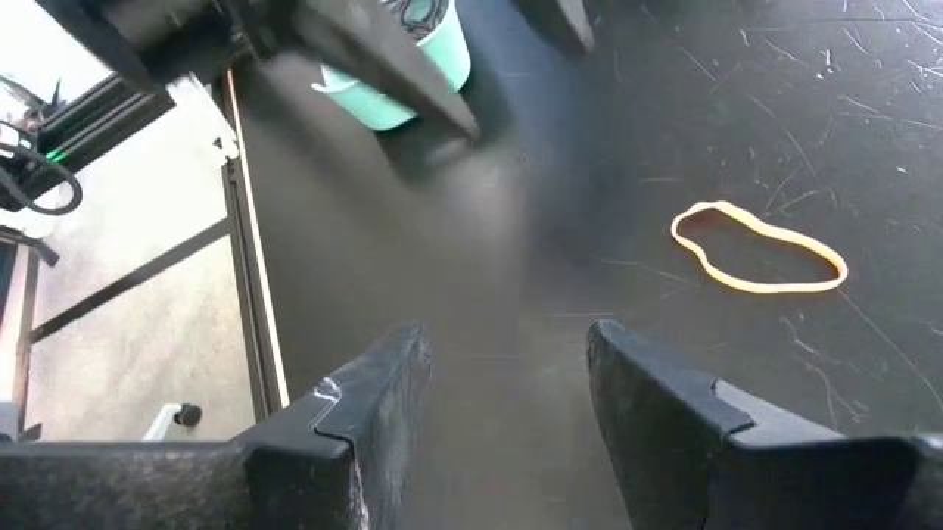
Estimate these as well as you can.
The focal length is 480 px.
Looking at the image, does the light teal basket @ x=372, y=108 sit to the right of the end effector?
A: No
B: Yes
A
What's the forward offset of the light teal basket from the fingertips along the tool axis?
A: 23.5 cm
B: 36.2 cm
A
